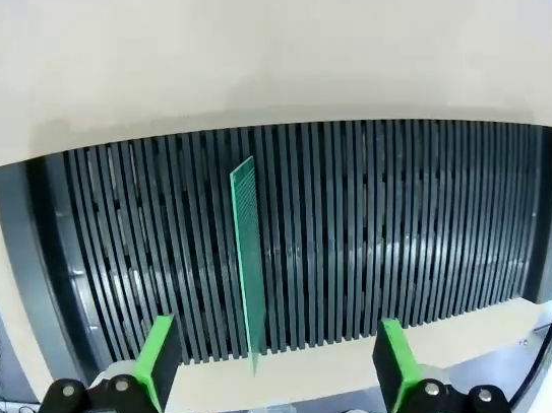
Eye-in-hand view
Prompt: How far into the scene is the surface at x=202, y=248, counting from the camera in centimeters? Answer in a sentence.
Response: It's 25 centimeters away.

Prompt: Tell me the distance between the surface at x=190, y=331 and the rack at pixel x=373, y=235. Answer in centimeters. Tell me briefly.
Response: 16 centimeters or so.

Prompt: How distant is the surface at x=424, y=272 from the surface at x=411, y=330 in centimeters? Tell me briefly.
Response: Somewhere around 7 centimeters.

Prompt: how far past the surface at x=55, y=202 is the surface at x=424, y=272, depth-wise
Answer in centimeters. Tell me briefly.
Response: Something like 7 centimeters.

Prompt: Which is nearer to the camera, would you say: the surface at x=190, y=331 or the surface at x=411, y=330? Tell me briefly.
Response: Going with the surface at x=190, y=331.

